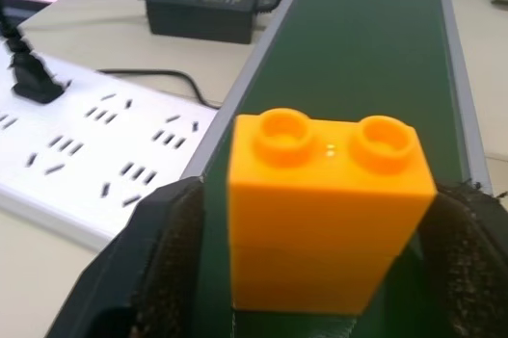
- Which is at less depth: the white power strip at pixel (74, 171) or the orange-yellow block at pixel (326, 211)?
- The closer one is the orange-yellow block.
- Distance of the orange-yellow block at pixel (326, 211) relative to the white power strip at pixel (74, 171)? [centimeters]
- Roughly 14.2 centimeters.
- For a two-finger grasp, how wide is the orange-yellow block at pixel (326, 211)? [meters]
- The orange-yellow block at pixel (326, 211): about 0.036 meters.
